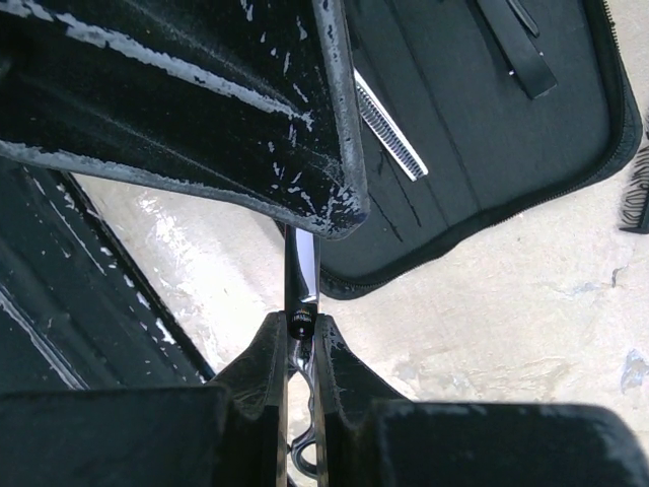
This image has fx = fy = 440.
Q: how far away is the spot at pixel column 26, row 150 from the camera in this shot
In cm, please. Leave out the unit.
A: 6.7
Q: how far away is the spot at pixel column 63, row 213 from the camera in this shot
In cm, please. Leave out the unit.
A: 23.1
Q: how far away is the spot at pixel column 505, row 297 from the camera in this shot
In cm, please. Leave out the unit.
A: 28.6
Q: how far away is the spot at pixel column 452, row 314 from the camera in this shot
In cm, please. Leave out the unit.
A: 28.4
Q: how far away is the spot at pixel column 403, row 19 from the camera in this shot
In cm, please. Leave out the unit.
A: 22.5
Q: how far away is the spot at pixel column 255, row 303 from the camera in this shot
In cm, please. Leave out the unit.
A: 26.3
